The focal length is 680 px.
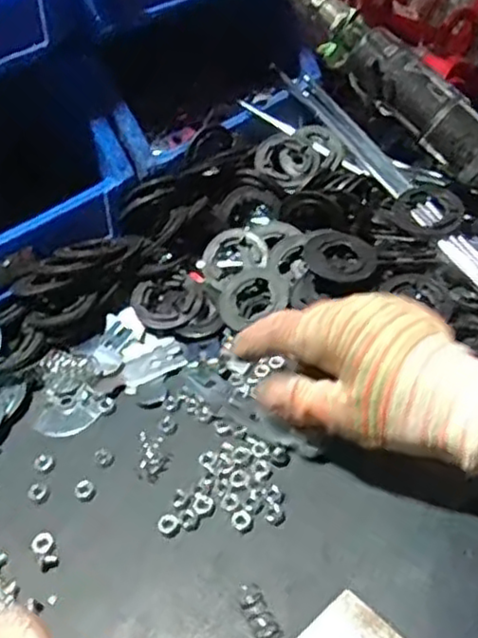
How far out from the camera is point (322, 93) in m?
0.566

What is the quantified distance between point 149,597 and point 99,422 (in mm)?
117

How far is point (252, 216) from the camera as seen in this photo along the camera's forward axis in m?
0.503

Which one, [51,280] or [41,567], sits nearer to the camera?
[41,567]

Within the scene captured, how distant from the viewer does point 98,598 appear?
1.091ft

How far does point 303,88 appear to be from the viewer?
57.4 cm

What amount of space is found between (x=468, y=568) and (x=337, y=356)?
11.5 centimetres

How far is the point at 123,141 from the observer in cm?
49.0

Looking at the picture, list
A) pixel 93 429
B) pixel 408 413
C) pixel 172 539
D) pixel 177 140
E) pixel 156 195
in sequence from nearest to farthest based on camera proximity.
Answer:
pixel 408 413, pixel 172 539, pixel 93 429, pixel 156 195, pixel 177 140

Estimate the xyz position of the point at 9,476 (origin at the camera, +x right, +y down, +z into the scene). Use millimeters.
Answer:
(-130, 88, 393)

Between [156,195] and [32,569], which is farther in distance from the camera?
[156,195]

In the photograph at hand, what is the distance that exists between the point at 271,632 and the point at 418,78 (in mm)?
356

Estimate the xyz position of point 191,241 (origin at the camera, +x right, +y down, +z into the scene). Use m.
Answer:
(-0.035, -0.057, 0.498)

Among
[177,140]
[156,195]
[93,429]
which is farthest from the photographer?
[177,140]

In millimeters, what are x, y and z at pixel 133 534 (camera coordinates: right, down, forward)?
(-54, 110, 356)

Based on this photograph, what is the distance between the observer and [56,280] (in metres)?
0.452

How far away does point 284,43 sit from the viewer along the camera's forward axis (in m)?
0.578

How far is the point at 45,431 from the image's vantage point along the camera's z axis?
0.415 m

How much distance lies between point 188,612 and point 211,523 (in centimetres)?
4.5

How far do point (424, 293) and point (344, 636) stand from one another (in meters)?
0.218

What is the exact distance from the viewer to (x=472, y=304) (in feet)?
1.416

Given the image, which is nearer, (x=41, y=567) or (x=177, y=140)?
(x=41, y=567)

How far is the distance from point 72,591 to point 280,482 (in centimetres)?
11.5
